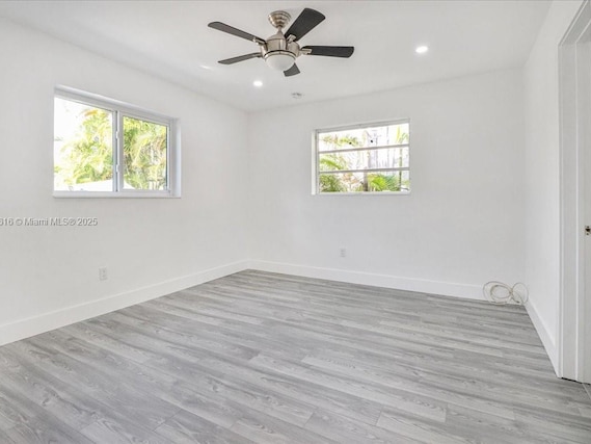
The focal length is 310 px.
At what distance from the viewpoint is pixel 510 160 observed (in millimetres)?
3296

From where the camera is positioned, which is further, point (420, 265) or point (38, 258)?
point (420, 265)

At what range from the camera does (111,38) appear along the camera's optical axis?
106 inches

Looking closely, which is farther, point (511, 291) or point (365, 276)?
point (365, 276)

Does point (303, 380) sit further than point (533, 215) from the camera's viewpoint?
No

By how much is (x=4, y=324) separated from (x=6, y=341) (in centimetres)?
13

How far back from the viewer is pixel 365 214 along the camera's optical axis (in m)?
4.14

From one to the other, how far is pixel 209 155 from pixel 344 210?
205 cm

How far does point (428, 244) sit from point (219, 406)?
2988mm

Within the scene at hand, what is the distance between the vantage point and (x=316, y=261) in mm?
4522

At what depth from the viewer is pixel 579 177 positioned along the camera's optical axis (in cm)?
184

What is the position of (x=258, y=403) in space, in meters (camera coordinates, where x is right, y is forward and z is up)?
(-0.21, 1.70, -1.01)

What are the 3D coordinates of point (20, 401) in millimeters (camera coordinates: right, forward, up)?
(-1541, 1732, -1007)

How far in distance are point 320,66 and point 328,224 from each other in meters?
2.06

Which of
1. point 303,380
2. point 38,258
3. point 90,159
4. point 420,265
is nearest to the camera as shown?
point 303,380

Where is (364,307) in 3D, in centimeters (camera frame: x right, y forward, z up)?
(73, 326, -90)

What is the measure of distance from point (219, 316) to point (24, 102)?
246 cm

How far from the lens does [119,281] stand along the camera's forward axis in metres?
3.27

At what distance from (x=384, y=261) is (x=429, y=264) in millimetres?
539

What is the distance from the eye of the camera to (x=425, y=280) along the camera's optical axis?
3764 mm

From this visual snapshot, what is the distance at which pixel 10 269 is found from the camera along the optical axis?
2.48m

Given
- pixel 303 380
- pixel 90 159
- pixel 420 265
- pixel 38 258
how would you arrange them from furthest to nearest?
1. pixel 420 265
2. pixel 90 159
3. pixel 38 258
4. pixel 303 380

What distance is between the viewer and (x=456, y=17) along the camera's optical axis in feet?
7.72
